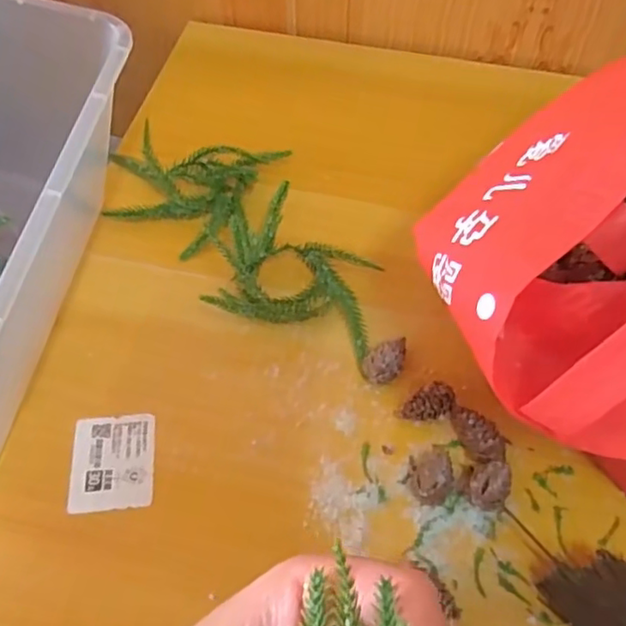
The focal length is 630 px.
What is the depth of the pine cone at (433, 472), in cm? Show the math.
Opposite edges: (434, 446), (434, 505)
Physical size ≈ 3.4 cm
Apparent size = 505 - 446 = 59 px
Depth = focal length * physical size / apparent size = 630 * 3.4 / 59 = 36.3 cm
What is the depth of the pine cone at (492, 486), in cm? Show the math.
Opposite edges: (489, 461), (489, 510)
Physical size ≈ 2.8 cm
Apparent size = 510 - 461 = 49 px
Depth = focal length * physical size / apparent size = 630 * 2.8 / 49 = 36.0 cm
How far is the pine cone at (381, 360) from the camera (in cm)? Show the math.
Opposite edges: (384, 341), (384, 384)
Physical size ≈ 2.8 cm
Apparent size = 384 - 341 = 43 px
Depth = focal length * physical size / apparent size = 630 * 2.8 / 43 = 41.0 cm
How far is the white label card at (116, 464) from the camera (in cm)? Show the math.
Opposite edges: (110, 417), (110, 510)
Physical size ≈ 5.7 cm
Apparent size = 510 - 417 = 93 px
Depth = focal length * physical size / apparent size = 630 * 5.7 / 93 = 38.6 cm
